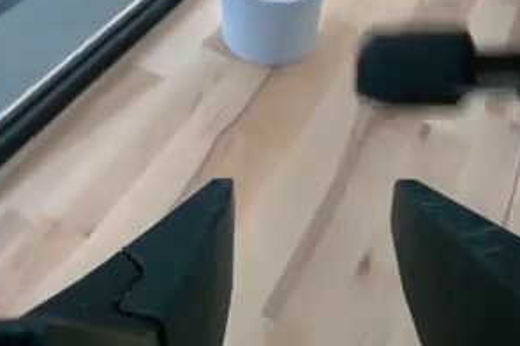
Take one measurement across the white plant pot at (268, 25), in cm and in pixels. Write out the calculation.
Actual size ≈ 8.7 cm
Opposite edges: (223, 0), (319, 14)
Size in pixels = √((319 - 223)² + (14 - 0)²) = 97 px
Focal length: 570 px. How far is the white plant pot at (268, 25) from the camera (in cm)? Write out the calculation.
Distance = focal length · actual size / size in pixels = 570 · 8.7 / 97 = 51.1 cm
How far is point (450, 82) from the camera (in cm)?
19.1
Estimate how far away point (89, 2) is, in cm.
206.5
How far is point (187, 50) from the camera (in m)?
0.544
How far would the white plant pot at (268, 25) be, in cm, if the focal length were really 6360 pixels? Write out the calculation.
Distance = focal length · actual size / size in pixels = 6360 · 8.7 / 97 = 570.4 cm
